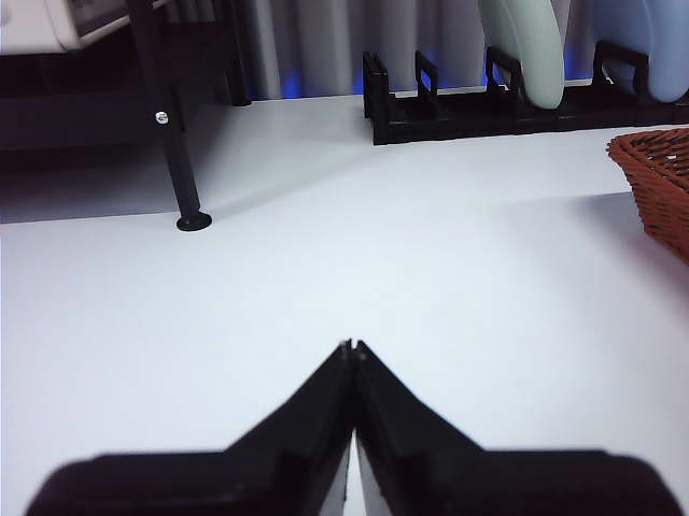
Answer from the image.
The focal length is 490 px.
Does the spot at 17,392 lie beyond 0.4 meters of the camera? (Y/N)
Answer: N
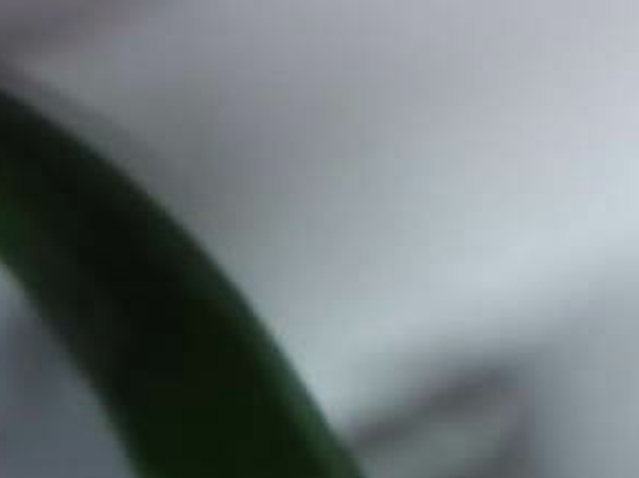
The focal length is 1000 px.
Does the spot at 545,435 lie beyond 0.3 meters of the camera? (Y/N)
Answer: N
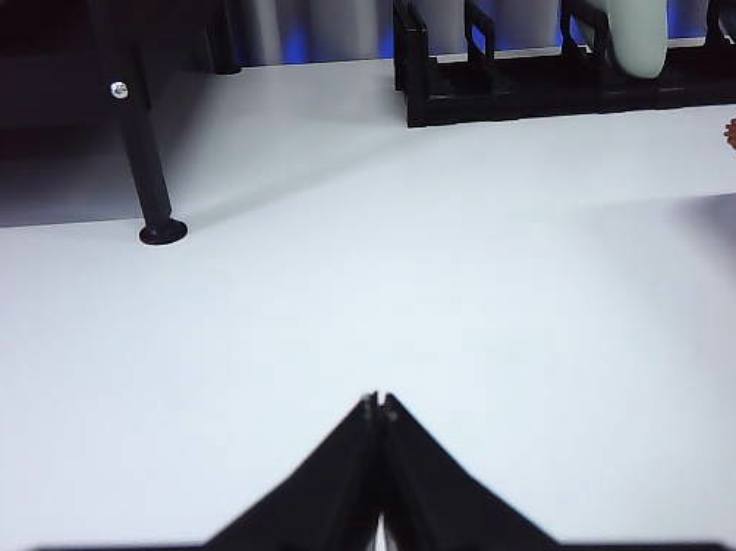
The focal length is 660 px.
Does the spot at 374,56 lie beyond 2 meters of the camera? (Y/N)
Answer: N
